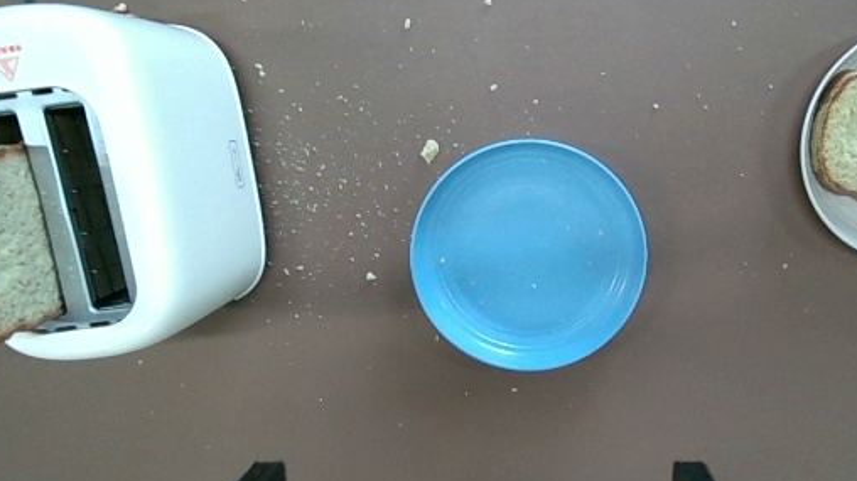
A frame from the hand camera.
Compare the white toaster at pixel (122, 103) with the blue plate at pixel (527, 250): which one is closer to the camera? white toaster
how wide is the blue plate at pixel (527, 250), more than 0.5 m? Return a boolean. false
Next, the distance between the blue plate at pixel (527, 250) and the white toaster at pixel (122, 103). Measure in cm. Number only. 31.5
